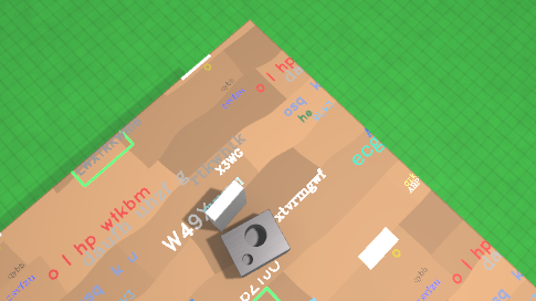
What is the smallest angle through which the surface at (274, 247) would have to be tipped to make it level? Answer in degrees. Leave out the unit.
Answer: 0
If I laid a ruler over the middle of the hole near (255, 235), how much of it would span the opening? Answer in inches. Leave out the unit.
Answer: 1.0
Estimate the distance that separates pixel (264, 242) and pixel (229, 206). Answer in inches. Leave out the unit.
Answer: 2.4
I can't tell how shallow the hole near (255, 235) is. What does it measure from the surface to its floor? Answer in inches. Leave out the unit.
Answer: 1.5
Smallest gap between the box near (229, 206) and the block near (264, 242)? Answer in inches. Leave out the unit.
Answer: 0.4
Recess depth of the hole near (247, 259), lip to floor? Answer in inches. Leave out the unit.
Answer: 0.6
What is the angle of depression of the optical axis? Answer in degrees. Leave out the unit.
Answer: 75
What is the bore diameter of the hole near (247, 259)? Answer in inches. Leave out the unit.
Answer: 0.5
